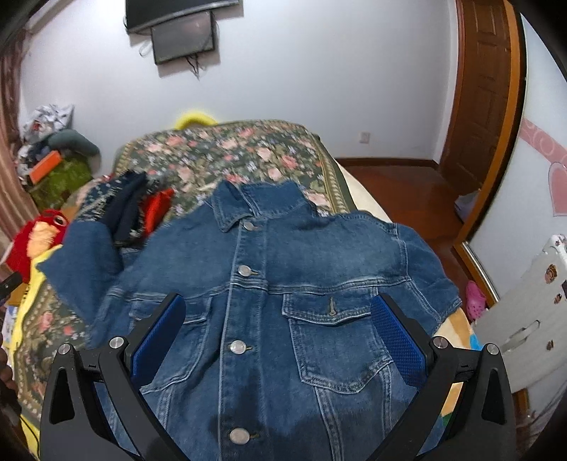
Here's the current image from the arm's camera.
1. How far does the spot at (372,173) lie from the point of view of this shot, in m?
It's roughly 1.589 m from the lens.
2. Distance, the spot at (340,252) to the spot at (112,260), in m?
Roughly 0.384 m.
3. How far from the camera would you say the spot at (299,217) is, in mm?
It's 378 mm away.
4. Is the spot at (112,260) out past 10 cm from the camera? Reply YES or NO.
YES
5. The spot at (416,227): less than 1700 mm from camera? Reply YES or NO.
YES
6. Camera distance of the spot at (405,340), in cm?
Depth: 7.1 cm.
